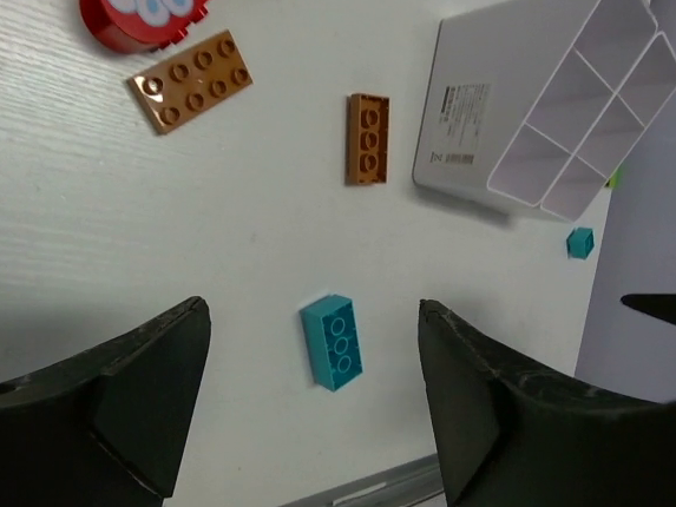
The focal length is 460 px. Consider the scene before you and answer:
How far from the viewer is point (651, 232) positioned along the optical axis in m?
0.74

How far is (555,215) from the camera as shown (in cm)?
44.1

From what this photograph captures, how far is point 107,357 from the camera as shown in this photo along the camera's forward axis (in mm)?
91

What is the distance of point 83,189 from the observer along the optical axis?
22.6 centimetres

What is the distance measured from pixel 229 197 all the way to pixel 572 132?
0.29 meters

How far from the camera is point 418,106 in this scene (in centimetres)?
38.7

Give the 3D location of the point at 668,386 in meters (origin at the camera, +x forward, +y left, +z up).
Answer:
(0.708, -0.505, -0.203)

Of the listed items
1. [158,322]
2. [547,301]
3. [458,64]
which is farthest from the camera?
[547,301]

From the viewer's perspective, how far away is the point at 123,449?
0.09 m

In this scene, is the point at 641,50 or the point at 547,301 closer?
the point at 641,50

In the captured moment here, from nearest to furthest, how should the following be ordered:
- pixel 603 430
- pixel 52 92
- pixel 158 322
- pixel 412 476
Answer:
pixel 603 430
pixel 158 322
pixel 52 92
pixel 412 476

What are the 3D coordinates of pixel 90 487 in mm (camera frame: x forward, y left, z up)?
(76, 42, -39)

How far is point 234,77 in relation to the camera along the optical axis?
0.26m

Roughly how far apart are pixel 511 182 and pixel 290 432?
28.9 cm

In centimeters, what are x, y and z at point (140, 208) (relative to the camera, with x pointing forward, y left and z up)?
(24.6, 10.6, 2.4)

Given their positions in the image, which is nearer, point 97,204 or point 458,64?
point 97,204

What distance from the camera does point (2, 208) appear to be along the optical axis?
0.20m

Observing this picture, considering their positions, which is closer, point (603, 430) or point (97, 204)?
point (603, 430)

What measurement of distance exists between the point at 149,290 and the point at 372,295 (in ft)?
0.61

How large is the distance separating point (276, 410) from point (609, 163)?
392 millimetres

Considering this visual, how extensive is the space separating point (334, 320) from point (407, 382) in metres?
0.15

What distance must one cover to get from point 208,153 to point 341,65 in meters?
0.12

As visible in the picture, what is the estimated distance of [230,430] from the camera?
30.9cm
